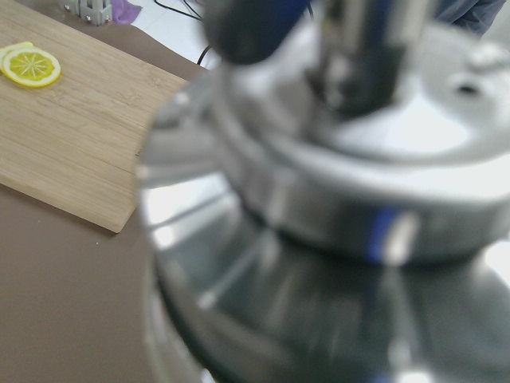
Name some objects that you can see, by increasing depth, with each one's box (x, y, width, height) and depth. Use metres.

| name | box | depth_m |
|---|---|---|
| wooden cutting board | [0, 0, 185, 232] | 0.404 |
| yellow lemon slice | [2, 46, 59, 42] | 0.433 |

